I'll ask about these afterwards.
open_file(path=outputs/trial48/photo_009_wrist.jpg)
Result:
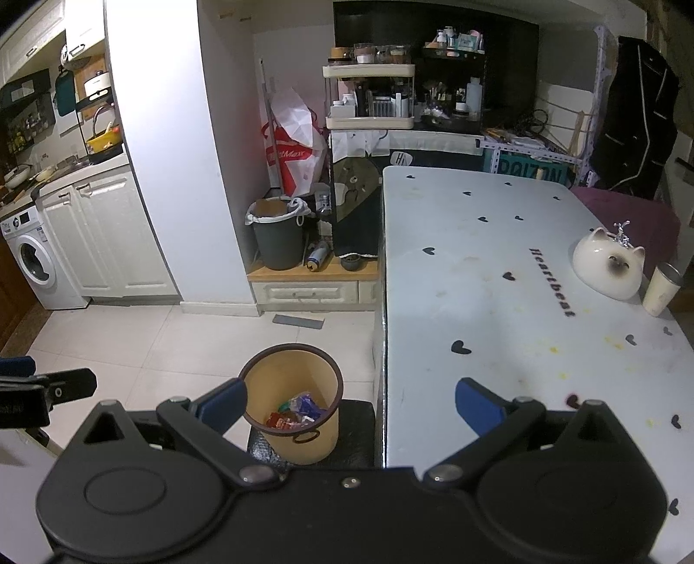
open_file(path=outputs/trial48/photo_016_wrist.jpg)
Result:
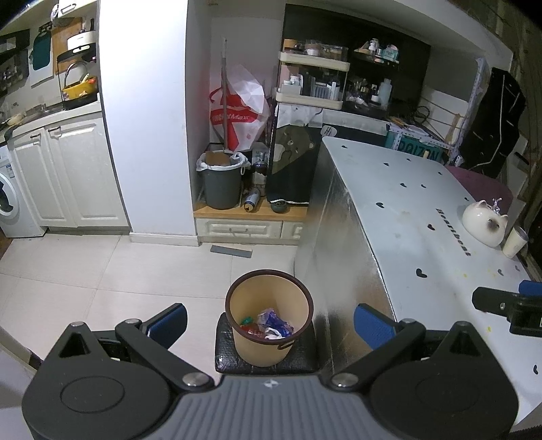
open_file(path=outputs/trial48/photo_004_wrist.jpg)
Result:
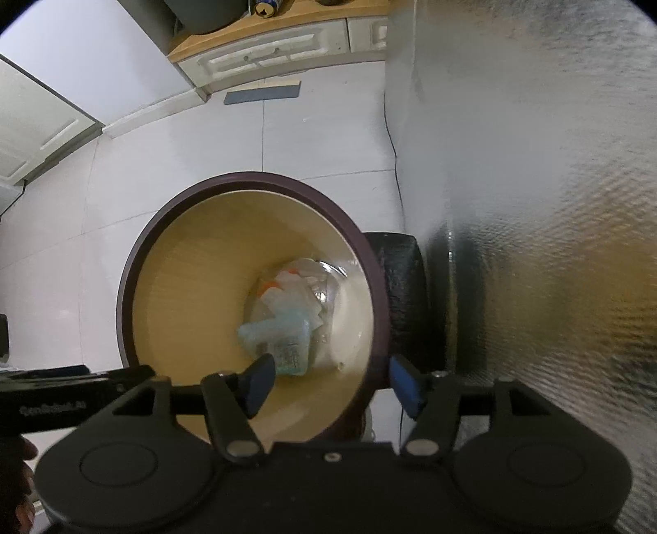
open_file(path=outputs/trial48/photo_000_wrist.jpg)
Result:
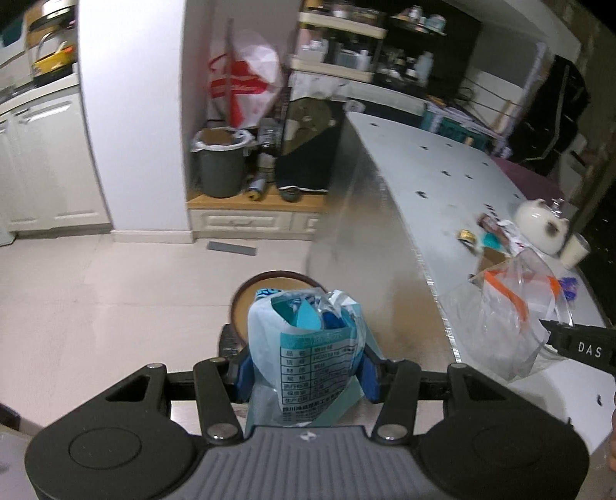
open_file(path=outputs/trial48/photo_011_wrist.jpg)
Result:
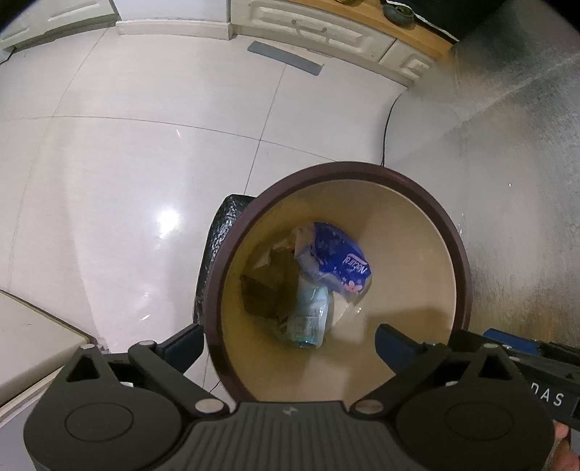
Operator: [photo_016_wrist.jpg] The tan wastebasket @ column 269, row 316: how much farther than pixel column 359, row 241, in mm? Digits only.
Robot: 203
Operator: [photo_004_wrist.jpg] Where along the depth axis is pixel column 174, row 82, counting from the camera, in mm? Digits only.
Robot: 707
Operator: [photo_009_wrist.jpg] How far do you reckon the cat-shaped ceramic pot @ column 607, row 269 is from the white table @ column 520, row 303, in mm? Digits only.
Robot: 228
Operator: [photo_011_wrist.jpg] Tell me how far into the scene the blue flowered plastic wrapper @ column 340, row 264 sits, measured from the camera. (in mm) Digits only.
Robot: 385
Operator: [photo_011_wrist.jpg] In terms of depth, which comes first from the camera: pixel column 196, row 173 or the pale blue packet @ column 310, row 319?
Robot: pale blue packet @ column 310, row 319
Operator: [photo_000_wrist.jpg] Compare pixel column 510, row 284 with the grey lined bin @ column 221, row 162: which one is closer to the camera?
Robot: pixel column 510, row 284
